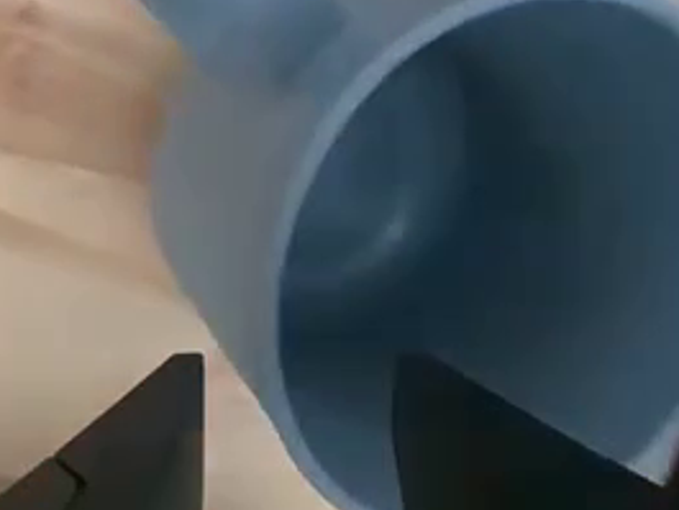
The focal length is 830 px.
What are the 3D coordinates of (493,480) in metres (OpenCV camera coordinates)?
(0.013, 0.020, 0.078)

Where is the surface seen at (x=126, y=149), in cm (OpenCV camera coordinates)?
(-4.8, -2.4, 18.3)

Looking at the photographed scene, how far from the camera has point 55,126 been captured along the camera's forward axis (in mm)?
175

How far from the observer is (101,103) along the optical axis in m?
0.18

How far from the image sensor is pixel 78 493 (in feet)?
0.21

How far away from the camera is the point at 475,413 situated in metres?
0.09

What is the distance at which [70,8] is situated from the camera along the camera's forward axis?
170 millimetres

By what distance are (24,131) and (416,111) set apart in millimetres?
84

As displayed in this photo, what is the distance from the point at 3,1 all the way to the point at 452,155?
98 millimetres

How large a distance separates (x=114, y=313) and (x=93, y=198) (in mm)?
29

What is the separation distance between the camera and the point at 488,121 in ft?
0.54

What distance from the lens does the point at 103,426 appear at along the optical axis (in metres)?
0.08

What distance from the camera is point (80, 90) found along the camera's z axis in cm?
17.5

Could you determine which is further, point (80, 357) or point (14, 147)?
point (80, 357)

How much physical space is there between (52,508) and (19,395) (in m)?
0.14

